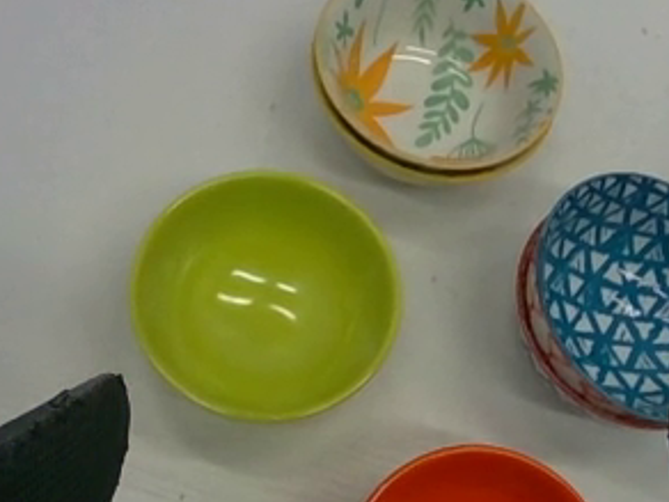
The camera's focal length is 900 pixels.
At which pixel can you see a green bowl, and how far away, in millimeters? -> column 264, row 292, 408mm
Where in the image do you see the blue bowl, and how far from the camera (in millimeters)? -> column 642, row 296, 431mm
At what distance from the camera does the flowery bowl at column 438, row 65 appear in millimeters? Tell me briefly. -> The camera sees the flowery bowl at column 438, row 65 at a depth of 476mm.
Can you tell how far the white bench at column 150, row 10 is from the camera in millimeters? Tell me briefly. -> From the lens, the white bench at column 150, row 10 is about 492mm away.
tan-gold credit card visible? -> no
